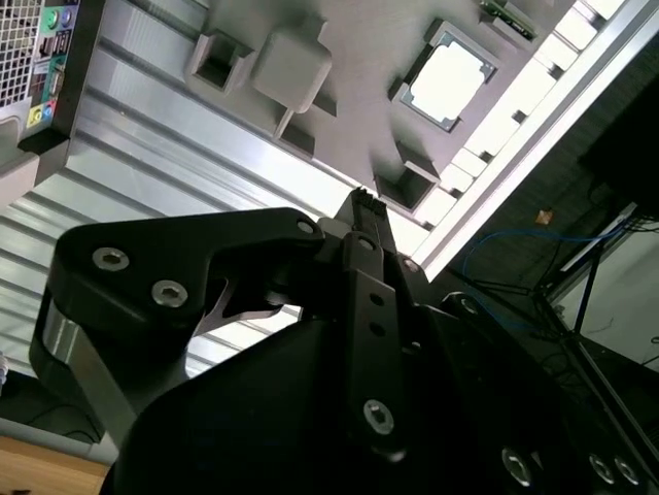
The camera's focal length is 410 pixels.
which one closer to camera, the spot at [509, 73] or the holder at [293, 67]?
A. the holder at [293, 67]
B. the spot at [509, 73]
A
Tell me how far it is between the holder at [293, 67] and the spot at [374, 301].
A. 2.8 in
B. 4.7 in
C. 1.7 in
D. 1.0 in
B
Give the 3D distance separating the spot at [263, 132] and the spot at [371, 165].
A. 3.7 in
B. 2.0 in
A
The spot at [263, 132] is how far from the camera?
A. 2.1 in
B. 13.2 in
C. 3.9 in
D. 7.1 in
B
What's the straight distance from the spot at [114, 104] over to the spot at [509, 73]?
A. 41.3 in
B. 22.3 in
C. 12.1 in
C
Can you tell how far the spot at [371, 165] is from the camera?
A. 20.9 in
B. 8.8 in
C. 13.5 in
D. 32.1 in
C
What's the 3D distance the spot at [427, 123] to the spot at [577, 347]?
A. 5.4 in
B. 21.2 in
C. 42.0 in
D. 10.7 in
C
